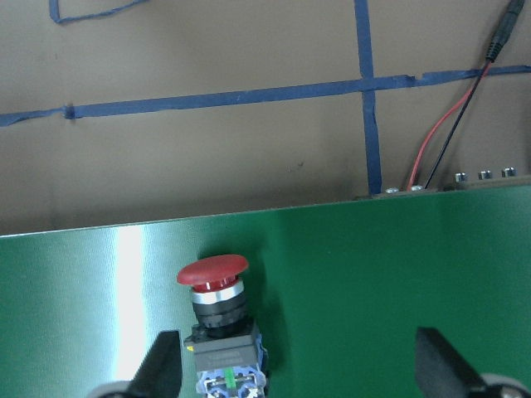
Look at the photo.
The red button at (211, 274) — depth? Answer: 0.208 m
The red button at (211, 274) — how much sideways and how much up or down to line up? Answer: Left: 0.042 m and up: 0.012 m
